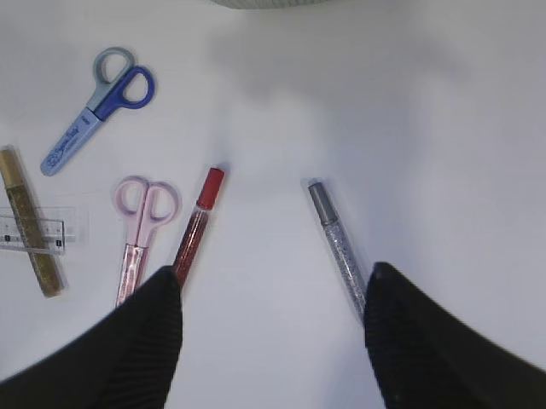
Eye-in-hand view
Which has fewer pixel columns between it and the image's right edge: the ruler at <52, 227> or the silver glue pen at <339, 246>?
Answer:
the silver glue pen
Suppose the scissors at <108, 98> slid a tiny bit left within the picture. Would its on-screen distance from the silver glue pen at <339, 246> grow?
Answer:
yes
Of two statements, 'the scissors at <108, 98> is left of the centre' and 'the scissors at <108, 98> is right of the centre', which is false, the first or the second?
Answer:
the second
Without any mirroring error, which side of the gripper does the ruler at <52, 227> show up on in the camera image, left or right?
Answer:
left
